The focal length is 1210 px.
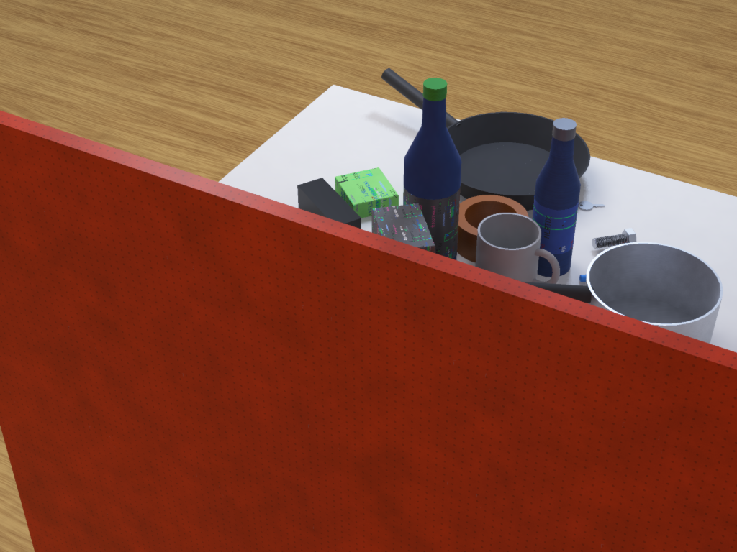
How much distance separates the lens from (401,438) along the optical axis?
1206 mm

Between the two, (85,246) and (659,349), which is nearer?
(659,349)

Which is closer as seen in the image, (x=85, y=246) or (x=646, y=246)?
(x=85, y=246)

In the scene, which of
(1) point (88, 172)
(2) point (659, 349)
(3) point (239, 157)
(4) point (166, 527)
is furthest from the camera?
(3) point (239, 157)

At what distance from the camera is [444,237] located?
5.338ft

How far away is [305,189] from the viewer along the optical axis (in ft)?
5.894

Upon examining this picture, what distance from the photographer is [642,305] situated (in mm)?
1640

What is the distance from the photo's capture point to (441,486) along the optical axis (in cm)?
121.7

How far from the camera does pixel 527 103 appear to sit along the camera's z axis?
3.555 m

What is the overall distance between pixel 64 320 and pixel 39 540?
49.8 cm

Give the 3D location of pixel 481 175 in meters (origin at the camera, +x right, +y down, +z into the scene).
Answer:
(0.177, -0.158, 1.893)

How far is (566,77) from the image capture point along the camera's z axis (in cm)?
367.5

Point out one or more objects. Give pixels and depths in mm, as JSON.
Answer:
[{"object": "box", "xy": [366, 191], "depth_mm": 1816}, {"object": "key", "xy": [588, 205], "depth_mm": 1827}]

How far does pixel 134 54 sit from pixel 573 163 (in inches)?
97.73

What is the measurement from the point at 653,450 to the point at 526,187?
86.8 centimetres

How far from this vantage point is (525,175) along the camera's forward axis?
1.892 m

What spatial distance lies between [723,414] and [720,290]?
1.857 ft

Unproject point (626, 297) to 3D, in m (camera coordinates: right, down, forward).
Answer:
(0.352, 0.029, 1.652)
